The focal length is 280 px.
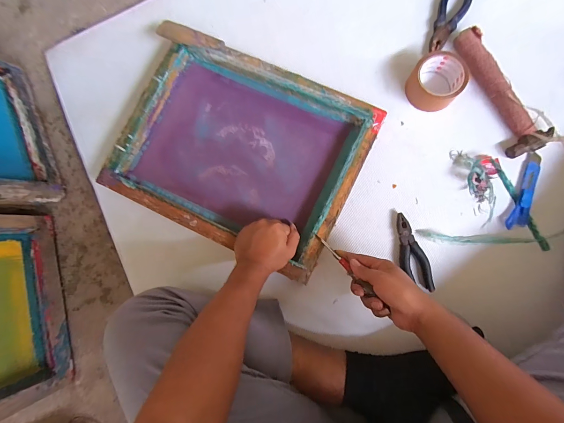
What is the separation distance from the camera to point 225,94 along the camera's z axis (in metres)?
0.584

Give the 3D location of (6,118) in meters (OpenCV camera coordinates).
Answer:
(-0.608, -0.206, 0.620)

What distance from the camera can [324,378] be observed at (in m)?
0.451

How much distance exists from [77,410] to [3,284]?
0.959 feet

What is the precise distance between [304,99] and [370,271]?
13.65 inches

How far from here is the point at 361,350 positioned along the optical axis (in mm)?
488

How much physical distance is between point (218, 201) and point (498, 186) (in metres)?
0.527

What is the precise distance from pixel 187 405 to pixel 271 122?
48.4cm

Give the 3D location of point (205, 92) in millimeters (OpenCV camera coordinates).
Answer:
(-159, -248, 588)

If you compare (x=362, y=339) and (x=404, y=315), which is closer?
(x=404, y=315)

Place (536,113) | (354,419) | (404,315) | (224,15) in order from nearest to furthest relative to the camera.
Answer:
(404,315)
(354,419)
(536,113)
(224,15)

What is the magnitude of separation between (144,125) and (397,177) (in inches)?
20.21

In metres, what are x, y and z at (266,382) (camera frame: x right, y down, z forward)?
(-0.022, 0.251, 0.412)

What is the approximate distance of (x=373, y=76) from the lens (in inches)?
22.42

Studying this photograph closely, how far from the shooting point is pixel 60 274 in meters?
0.608

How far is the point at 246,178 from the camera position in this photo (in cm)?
56.9

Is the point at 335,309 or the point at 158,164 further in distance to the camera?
the point at 158,164

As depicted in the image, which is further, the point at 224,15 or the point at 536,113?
the point at 224,15

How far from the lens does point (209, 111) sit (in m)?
0.581

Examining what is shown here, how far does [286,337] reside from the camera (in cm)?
46.7

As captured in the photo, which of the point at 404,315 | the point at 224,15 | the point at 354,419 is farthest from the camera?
the point at 224,15

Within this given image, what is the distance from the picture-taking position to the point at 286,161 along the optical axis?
56.6cm

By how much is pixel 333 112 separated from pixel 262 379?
48.4 centimetres
